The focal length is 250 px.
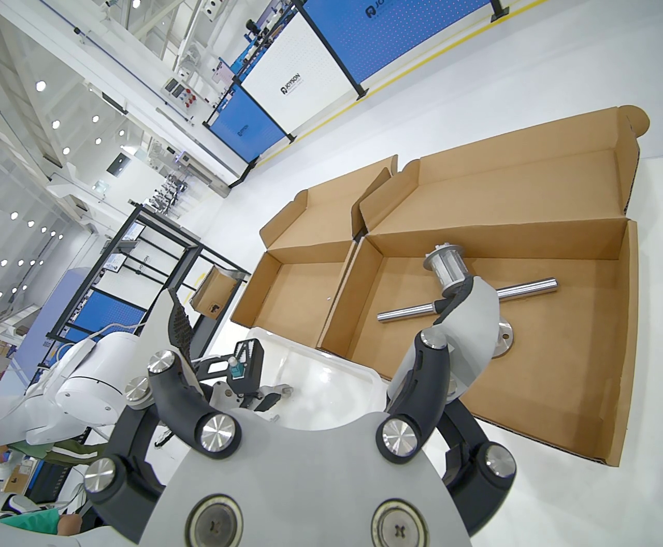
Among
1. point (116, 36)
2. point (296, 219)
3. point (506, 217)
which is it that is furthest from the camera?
point (116, 36)

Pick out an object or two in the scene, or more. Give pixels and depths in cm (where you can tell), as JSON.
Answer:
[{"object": "pulley", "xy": [445, 267], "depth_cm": 34.2}, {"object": "steel rod", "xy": [523, 289], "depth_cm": 29.4}, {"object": "flange", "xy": [502, 333]}]

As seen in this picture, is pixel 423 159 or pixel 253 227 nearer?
pixel 423 159

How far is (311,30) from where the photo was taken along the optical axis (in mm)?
2518

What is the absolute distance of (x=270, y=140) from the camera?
3846 mm

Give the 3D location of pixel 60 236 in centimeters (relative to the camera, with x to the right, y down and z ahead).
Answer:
(-449.6, -48.9, 388.9)

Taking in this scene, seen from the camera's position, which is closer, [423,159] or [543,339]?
[543,339]

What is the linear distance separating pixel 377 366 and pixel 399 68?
127.56 inches

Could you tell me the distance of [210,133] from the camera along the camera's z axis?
140.50 inches

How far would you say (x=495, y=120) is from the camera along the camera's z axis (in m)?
1.37

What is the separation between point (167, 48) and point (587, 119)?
6.18 meters

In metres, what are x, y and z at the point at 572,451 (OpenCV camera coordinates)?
(0.223, 0.170, 0.208)

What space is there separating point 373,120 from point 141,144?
14.602 ft

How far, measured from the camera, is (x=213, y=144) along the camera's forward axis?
3.66 m

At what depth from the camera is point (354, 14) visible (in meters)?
2.27

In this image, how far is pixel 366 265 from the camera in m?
0.45

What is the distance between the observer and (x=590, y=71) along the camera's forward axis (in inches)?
44.09

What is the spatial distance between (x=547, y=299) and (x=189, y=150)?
4113 mm
